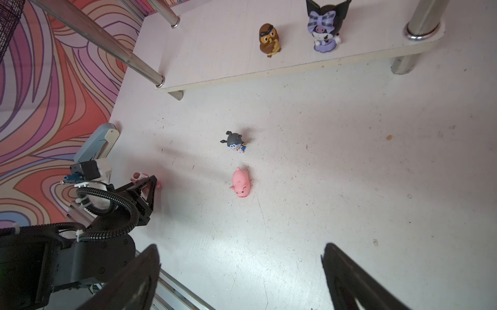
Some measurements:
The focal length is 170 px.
The pink pig at [241, 184] sits 315 mm from the camera.
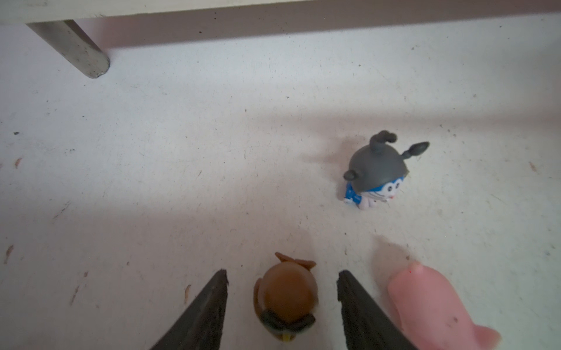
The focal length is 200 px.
The brown figurine at [285, 293] sits 82 mm from the camera.
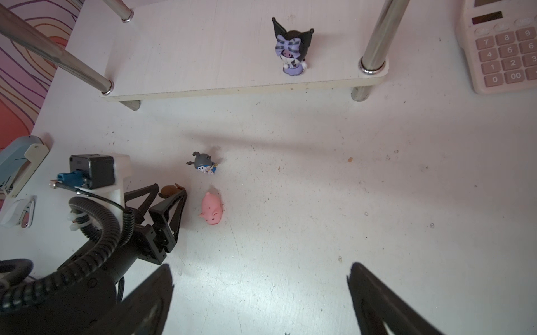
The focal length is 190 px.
The dark horned figurine at [292, 48] sits 225 mm from the camera.
